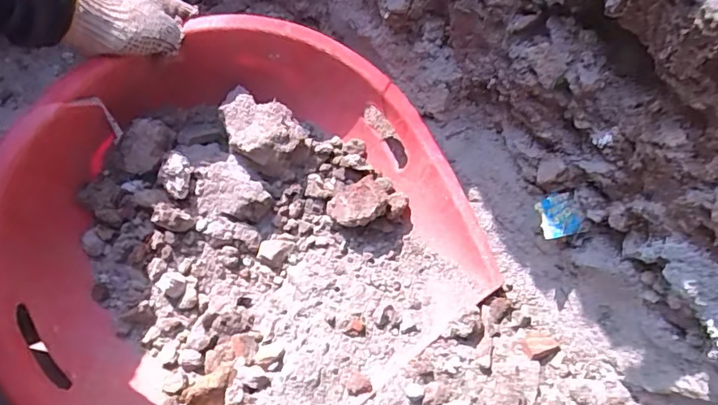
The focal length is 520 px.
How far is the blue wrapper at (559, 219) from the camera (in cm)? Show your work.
Edge pixels: (554, 194), (566, 236)
Real size ≈ 3.9 cm
Size in the image = √((566 − 554)² + (236 − 194)²) = 44 px
Depth = focal length × real size / size in the image = 520 × 3.9 / 44 = 46.1 cm
